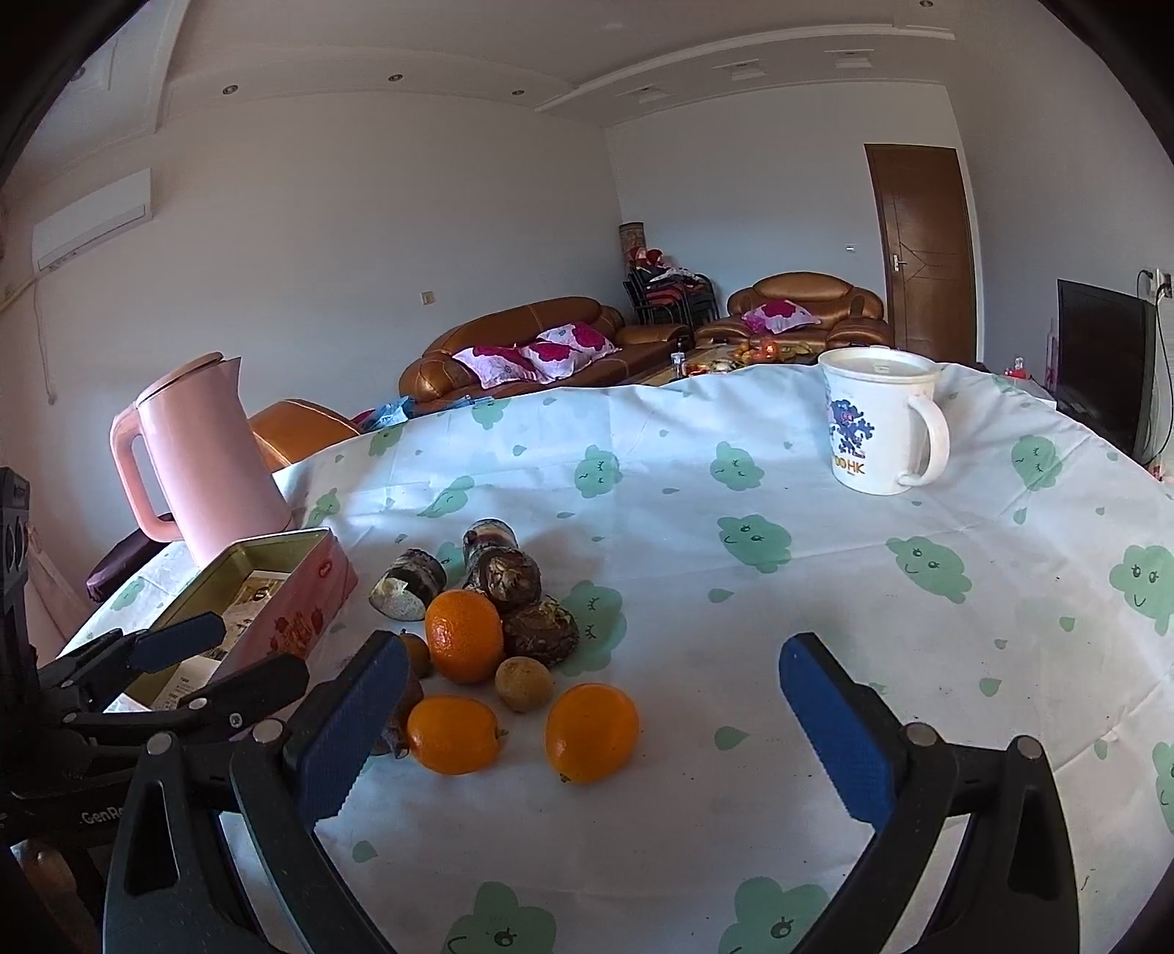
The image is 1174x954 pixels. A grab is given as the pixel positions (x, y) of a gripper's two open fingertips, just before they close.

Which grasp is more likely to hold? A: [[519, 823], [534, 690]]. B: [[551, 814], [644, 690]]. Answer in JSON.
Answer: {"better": "B", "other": "slips"}

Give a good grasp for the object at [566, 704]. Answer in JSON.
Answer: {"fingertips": [[525, 766], [666, 720]]}

